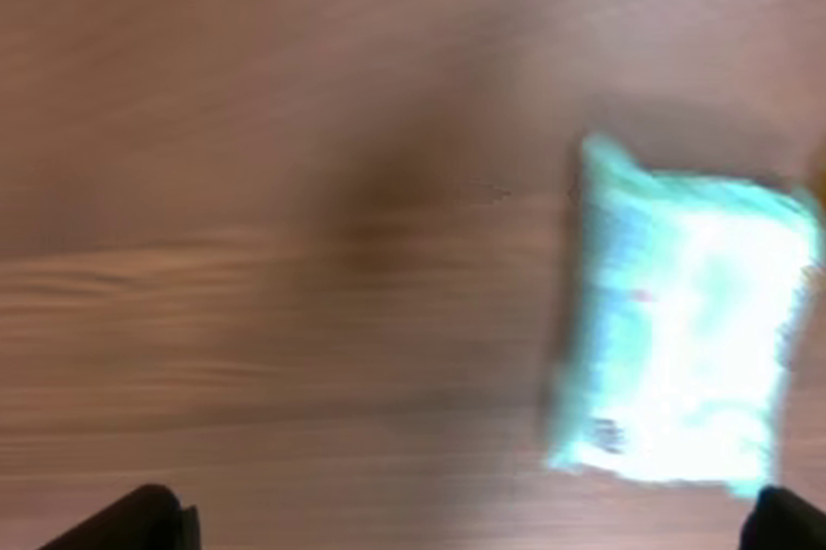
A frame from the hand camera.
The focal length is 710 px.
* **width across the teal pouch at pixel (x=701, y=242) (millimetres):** 71
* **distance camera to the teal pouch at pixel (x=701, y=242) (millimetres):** 222
